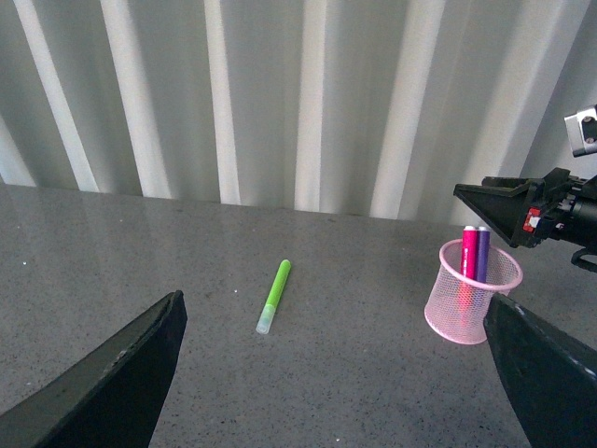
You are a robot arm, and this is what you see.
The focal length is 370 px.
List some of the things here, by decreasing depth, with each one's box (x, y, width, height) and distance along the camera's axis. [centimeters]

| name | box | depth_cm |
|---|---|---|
| white curtain | [0, 0, 597, 224] | 61.5 |
| green marker | [256, 259, 35, 75] | 45.9 |
| purple marker | [475, 227, 16, 56] | 44.8 |
| pink marker | [458, 226, 21, 87] | 43.7 |
| pink mesh pen holder | [424, 239, 98, 105] | 42.9 |

